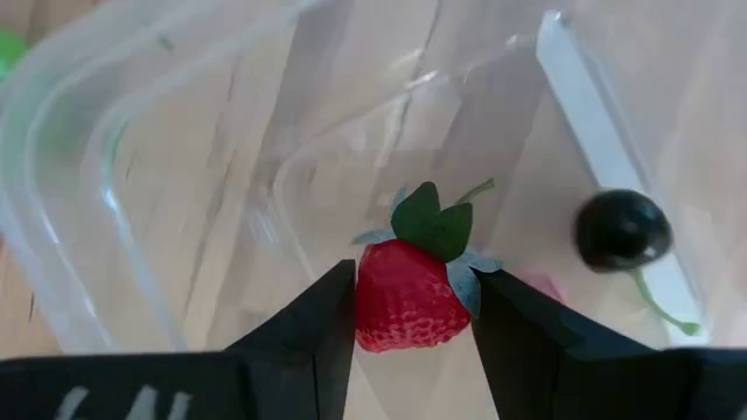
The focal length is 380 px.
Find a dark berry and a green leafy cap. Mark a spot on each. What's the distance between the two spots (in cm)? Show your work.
Dark berry: at (621, 229), depth ≈ 11.9 cm
Green leafy cap: at (430, 222), depth ≈ 10.2 cm
Offset across the image ≈ 6.4 cm
Depth offset = 11.9 - 10.2 = 1.7 cm
Total distance = sqrt(offset across the image^2 + depth offset^2) = sqrt(6.4^2 + 1.7^2) = 6.6 cm
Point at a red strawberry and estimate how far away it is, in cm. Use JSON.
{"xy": [404, 296], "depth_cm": 9.4}
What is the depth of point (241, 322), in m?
0.146
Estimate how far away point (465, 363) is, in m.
0.139
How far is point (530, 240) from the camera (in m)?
0.135
